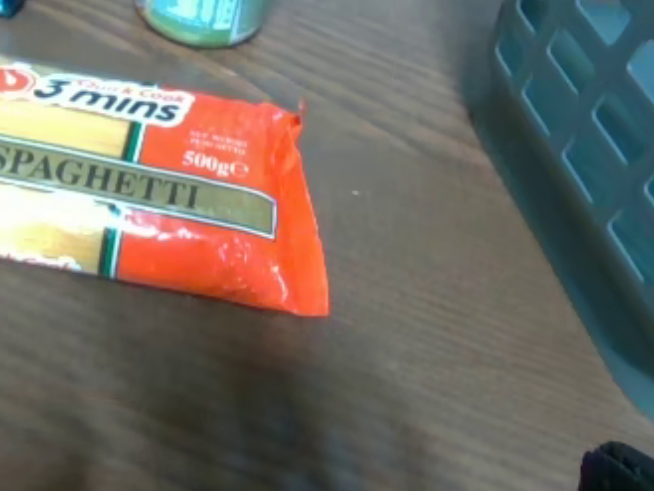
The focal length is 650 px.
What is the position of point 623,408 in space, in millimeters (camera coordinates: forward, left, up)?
(263, -115, -64)

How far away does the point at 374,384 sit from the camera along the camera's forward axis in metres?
0.234

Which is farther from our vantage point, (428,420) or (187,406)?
(428,420)

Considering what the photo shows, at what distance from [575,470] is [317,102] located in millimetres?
191

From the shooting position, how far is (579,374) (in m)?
0.265

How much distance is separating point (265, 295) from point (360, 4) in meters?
0.220

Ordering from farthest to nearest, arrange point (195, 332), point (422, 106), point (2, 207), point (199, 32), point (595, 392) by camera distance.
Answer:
point (422, 106) > point (199, 32) > point (595, 392) > point (195, 332) > point (2, 207)

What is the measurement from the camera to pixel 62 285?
0.217 meters

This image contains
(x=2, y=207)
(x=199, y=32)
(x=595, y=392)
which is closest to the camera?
(x=2, y=207)

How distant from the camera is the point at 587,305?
28.5 centimetres

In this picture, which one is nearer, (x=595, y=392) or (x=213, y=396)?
(x=213, y=396)

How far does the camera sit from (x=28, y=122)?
0.214 meters

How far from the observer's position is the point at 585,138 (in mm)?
266

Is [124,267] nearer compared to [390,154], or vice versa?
[124,267]

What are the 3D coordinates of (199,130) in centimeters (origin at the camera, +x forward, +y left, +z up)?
(23.3, 4.7, 4.2)

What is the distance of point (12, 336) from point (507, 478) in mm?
174

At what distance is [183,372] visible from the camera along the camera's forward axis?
0.213 m

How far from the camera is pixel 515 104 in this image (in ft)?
0.991

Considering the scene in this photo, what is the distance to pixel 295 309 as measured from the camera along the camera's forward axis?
22.5 cm

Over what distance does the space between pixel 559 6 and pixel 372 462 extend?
0.638 feet

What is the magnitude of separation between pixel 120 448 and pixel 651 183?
20.3cm

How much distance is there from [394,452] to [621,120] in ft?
0.480

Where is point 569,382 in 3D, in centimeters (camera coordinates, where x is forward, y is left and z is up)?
(26.1, -9.4, -5.4)
